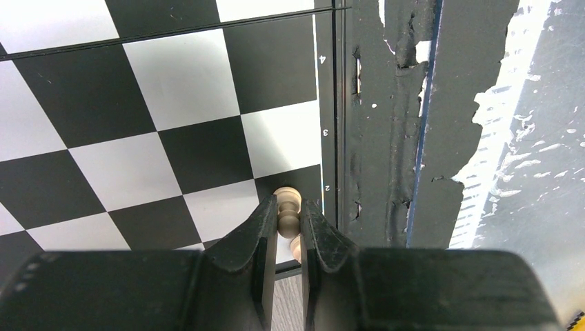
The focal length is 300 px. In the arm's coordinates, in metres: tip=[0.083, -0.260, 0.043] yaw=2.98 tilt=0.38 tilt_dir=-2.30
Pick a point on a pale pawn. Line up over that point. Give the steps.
Pale pawn: pixel (288, 198)
Where the gripper would land: (286, 202)
Offset right in the picture ≈ 0.001 m
Offset up in the picture ≈ -0.001 m
Picture right, in the arm's axes = (cos(yaw), sin(yaw)) = (cos(2.98), sin(2.98)) = (-0.987, 0.161)
Picture up, in the arm's axes = (-sin(yaw), cos(yaw)) = (-0.161, -0.987)
Move = offset right · picture right + offset up · picture up = 0.001 · (-0.987, 0.161) + (-0.001) · (-0.161, -0.987) = (-0.001, 0.001) m
New position = tip + move = (0.083, -0.260) + (-0.001, 0.001) = (0.082, -0.259) m
Distance to move = √((-0.001)² + 0.001²) = 0.001 m
Lined up before the move (within 0.02 m)? 0.001 < 0.02, so yes
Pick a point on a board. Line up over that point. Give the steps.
Board: pixel (186, 76)
Where the gripper would land: (286, 202)
Offset right in the picture ≈ -0.039 m
Offset up in the picture ≈ 0.063 m
Picture right, in the arm's axes = (cos(yaw), sin(yaw)) = (cos(2.98), sin(2.98)) = (-0.987, 0.161)
Picture up, in the arm's axes = (-sin(yaw), cos(yaw)) = (-0.161, -0.987)
Move = offset right · picture right + offset up · picture up = -0.039 · (-0.987, 0.161) + 0.063 · (-0.161, -0.987) = (0.028, -0.068) m
New position = tip + move = (0.083, -0.260) + (0.028, -0.068) = (0.111, -0.328) m
Distance to move = √(0.028² + (-0.068)²) = 0.074 m
Lined up before the move (within 0.02 m)? 0.074 ≥ 0.02, so no
